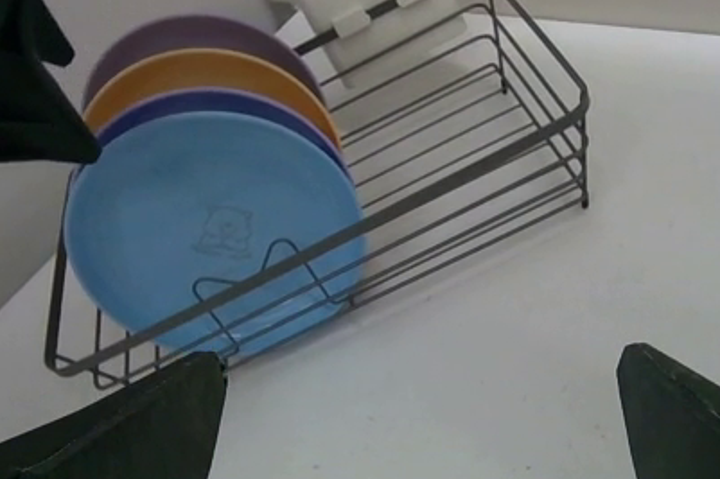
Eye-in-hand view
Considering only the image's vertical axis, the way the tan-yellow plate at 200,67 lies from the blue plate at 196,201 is up.
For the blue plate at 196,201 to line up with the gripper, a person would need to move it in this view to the right.
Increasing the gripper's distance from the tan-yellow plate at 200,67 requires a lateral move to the right.
